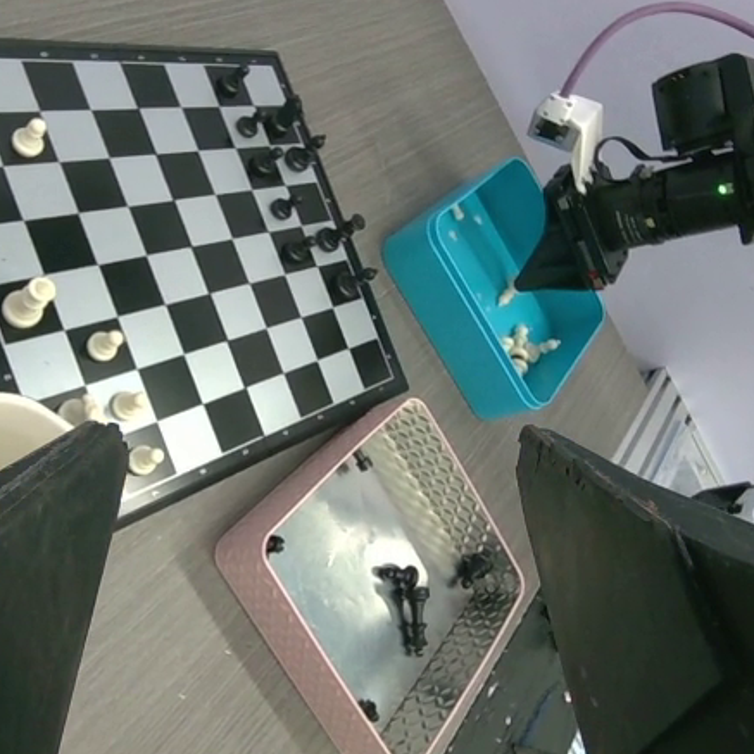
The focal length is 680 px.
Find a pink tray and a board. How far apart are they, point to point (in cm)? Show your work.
Pink tray: pixel (385, 496), depth ~ 49.3 cm
Board: pixel (138, 209), depth ~ 40.8 cm
Offset across the image ~ 24.6 cm
Depth offset = 49.3 - 40.8 = 8.5 cm
Straight-line distance = sqrt(offset across the image**2 + depth offset**2) = sqrt(24.6**2 + 8.5**2) = 26.0 cm
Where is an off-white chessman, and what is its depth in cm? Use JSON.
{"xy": [25, 306], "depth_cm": 33.5}
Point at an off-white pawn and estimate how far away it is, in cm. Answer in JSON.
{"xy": [104, 344], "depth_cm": 36.3}
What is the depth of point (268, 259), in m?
0.462
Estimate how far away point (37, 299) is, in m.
0.318
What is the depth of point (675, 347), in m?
0.831
